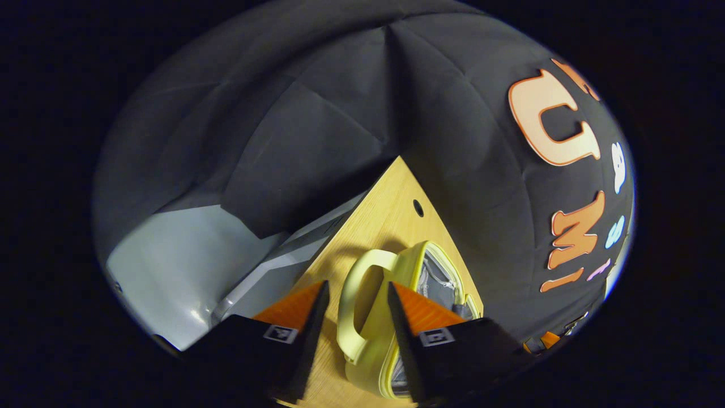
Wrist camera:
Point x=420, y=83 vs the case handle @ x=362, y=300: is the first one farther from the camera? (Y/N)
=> Y
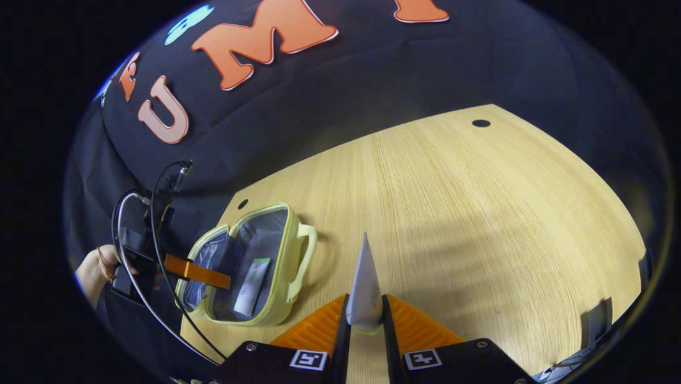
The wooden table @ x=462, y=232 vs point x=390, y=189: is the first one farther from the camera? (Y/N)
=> N
